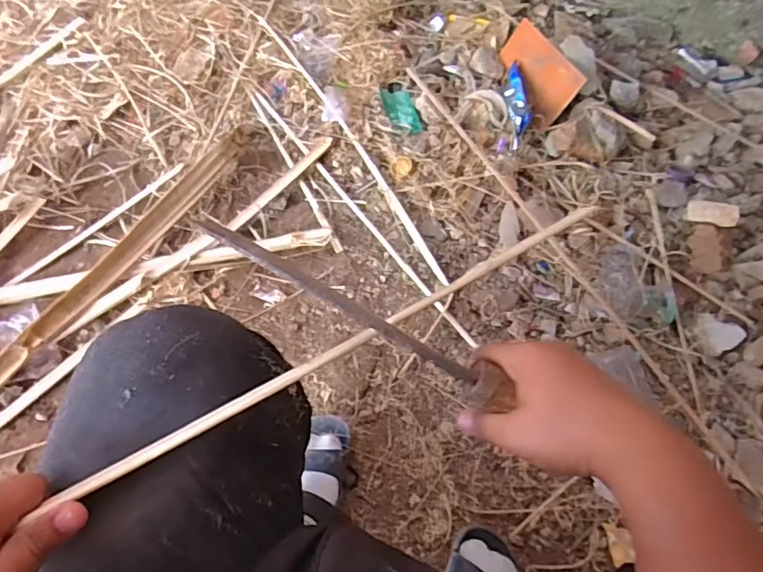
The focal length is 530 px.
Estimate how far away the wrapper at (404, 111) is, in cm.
102.3
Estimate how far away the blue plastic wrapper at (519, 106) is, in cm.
100.6
